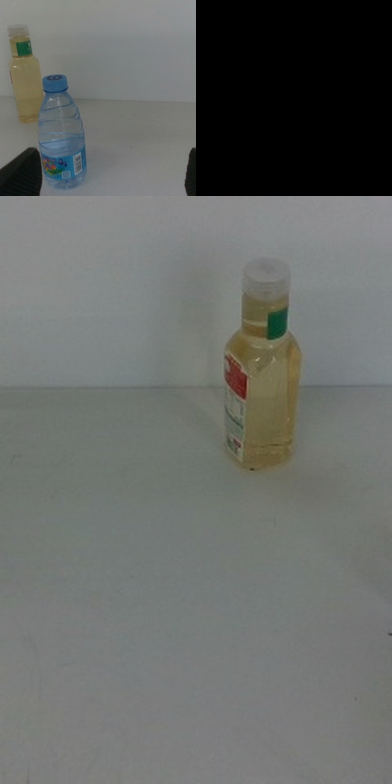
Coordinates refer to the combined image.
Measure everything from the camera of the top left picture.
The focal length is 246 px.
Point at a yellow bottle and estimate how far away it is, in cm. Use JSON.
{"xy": [24, 73], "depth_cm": 50.8}
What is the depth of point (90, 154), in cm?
43.6
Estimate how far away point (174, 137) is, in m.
0.480
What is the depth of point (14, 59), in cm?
50.3
